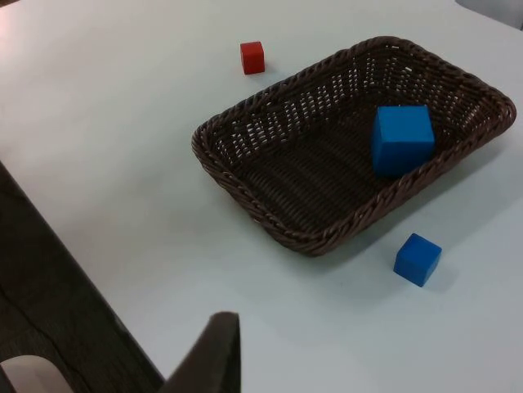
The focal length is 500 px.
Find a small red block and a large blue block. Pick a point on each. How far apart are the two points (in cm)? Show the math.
Small red block: pixel (252, 56), depth: about 66.2 cm
Large blue block: pixel (401, 137), depth: about 48.5 cm
Difference across the image: about 19.8 cm
Depth difference = 66.2 - 48.5 = 17.7 cm
Distance = sqrt(difference across the image^2 + depth difference^2) = sqrt(19.8^2 + 17.7^2) = 26.6 cm
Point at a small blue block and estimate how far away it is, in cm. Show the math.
Position in the image: (416, 259)
Edges: (406, 278), (427, 240)
Apparent span = sqrt((427 - 406)^2 + (278 - 240)^2) = 43 px
Physical span: about 3.9 cm
Depth = focal length * physical span / apparent span = 500 * 3.9 / 43 = 45.3 cm
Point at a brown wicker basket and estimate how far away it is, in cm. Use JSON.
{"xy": [244, 201], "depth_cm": 43.8}
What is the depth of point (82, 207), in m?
0.535
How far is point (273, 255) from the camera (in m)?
0.480
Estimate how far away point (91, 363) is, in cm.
122.2
